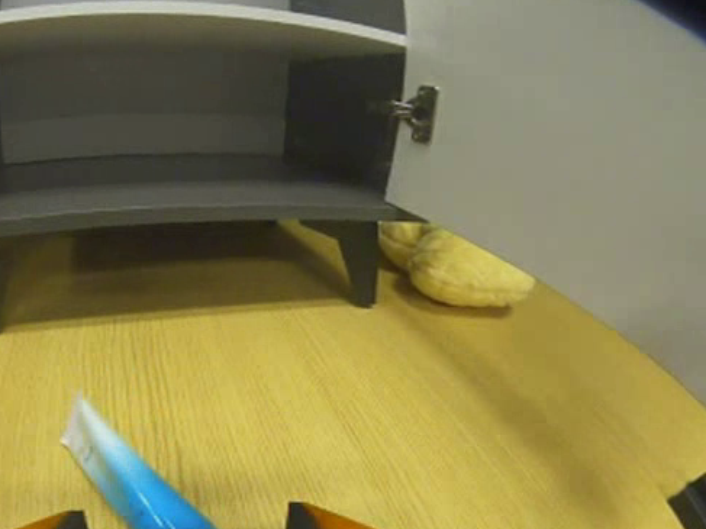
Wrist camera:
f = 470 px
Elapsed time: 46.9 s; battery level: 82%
[request] Can you tell how much farther the camera is from the spot at (286, 365) than from the spot at (312, 483)?
[reply] about 128 mm
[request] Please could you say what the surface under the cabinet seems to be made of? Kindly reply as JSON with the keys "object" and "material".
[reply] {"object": "surface under the cabinet", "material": "wood or wood-effect laminate"}
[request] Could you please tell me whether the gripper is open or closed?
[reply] The gripper appears to be open, with its two orange tips apart at the bottom edge.
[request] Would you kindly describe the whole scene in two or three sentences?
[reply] A small grey cabinet with an open door and empty visible shelves stands on a wood-grain surface. A blue and white tube-like object lies in the foreground, and soft-looking yellow items are partly hidden behind the open door. The orange and black tips of the gripper show at the bottom edge.
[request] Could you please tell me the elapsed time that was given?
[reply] The elapsed time given was 46.9 s.
[request] Guess how far the spot at (193, 428) is from the lens.
[reply] about 308 mm
[request] How far off is the spot at (257, 523) from whoever took this picture?
[reply] about 241 mm
